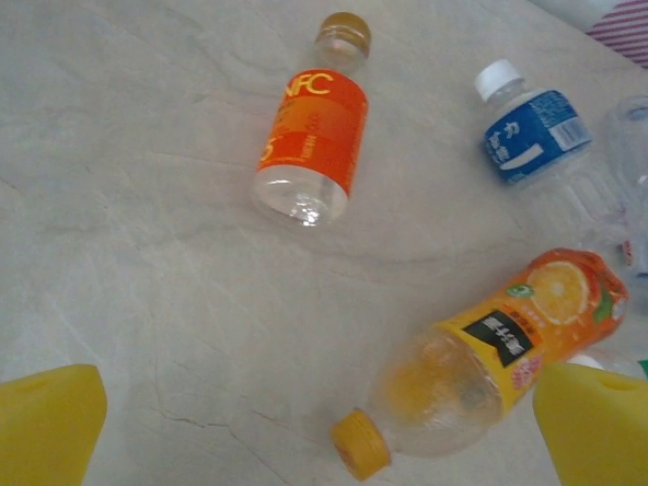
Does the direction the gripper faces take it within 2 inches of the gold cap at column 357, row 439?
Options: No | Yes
No
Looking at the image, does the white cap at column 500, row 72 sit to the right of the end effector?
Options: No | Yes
Yes
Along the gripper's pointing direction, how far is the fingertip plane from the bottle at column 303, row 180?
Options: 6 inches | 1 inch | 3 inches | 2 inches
6 inches
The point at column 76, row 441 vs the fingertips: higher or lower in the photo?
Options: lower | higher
lower
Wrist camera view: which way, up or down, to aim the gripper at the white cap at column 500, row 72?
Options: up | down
up
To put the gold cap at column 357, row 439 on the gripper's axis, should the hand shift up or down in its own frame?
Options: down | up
down
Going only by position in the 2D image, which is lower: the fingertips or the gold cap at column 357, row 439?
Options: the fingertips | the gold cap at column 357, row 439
the gold cap at column 357, row 439
